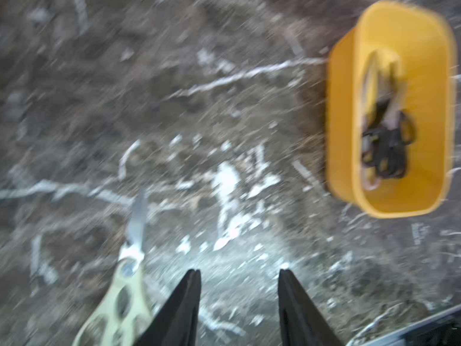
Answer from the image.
Q: Figure out whether the cream-handled scissors lies left or right of the hand. Format: JSON
A: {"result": "left"}
Q: how far should the hand go to the side and up or down to be in front of the yellow storage box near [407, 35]
In mm, please. Format: JSON Count right and up as positive.
A: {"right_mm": 242, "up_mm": 116}
Q: How far forward until the jaws are level with the cream-handled scissors in mm? Format: JSON
A: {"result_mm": 67}
Q: The cream-handled scissors relative to the end effector axis, up/down, as seen from the wrist camera in mm? Format: JSON Count up as positive.
A: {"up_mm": -146}
Q: Determine if the end effector, advanced 200 mm along its pointing direction, would still be short of the yellow storage box. Format: JSON
A: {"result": true}
